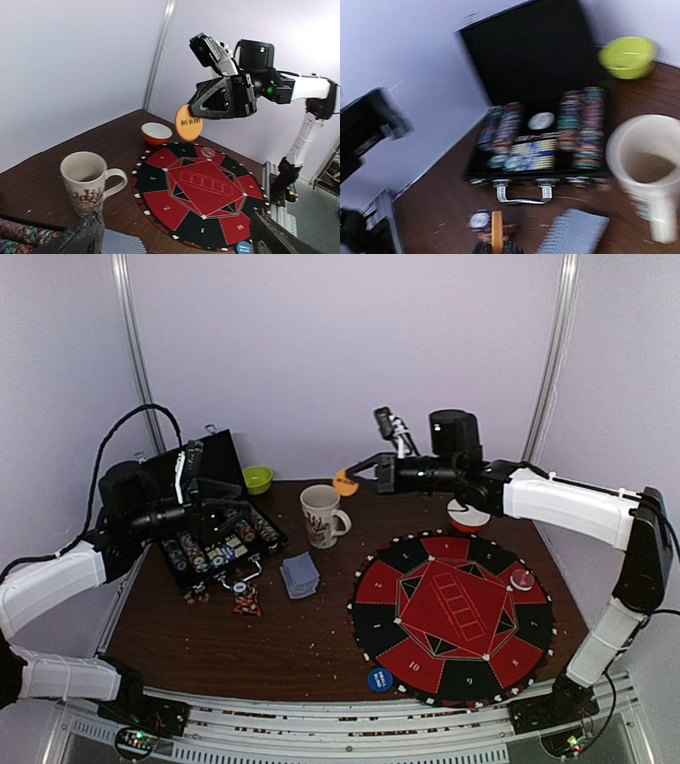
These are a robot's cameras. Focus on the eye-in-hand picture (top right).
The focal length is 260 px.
Query: Depth of the spot at pixel (602, 156) from the viewer (centimetres)?
Result: The camera is 40.6 cm from the spot at pixel (602, 156).
Query: Of the spot at pixel (369, 222) and the spot at pixel (629, 145), which lies nearer to the camera?
Result: The spot at pixel (629, 145) is nearer the lens.
Query: Find how much deeper the spot at pixel (385, 215) is than the spot at pixel (613, 118) in this image. Measure in centimetres.
Result: That's about 15.7 cm.
